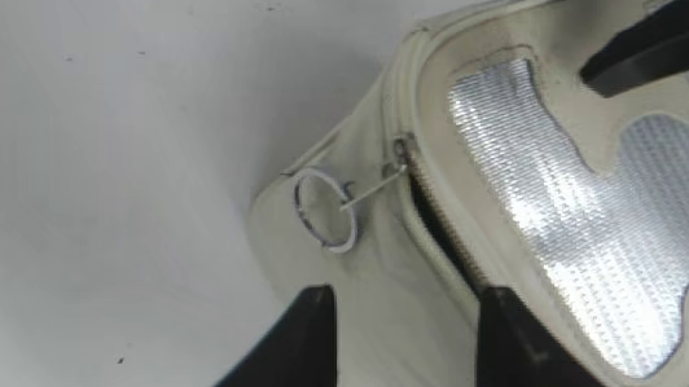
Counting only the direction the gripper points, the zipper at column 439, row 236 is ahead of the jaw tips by 6.1 centimetres.
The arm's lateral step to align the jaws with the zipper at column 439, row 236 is 1.0 centimetres to the right.
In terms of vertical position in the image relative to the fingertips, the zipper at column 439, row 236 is further up.
